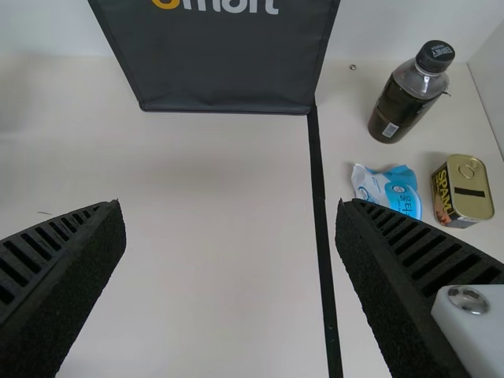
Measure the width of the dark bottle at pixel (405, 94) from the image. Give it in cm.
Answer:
7 cm
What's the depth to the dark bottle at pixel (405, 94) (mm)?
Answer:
414 mm
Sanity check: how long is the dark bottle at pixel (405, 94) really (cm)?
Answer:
17 cm
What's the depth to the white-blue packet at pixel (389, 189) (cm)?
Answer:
41 cm
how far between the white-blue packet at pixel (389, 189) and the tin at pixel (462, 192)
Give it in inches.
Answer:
4 in
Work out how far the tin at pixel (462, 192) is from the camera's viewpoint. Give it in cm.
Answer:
43 cm
